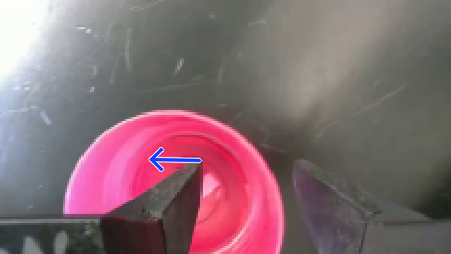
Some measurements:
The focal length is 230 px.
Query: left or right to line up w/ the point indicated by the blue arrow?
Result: left
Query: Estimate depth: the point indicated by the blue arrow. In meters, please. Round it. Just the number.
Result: 0.16
